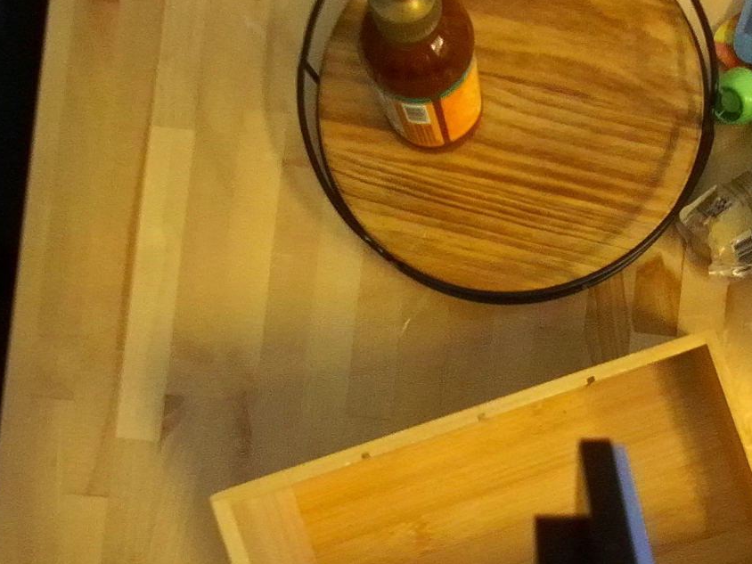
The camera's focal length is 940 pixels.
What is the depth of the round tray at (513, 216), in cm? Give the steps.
Physical span ≈ 24.3 cm
Edges: (298, 106), (709, 106)
Span in pixels = 709 − 298 = 411 px
Depth = focal length × physical span / span in pixels = 940 × 24.3 / 411 = 55.6 cm
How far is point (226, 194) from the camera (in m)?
0.579
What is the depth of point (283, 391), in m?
0.576
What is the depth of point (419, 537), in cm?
56.3
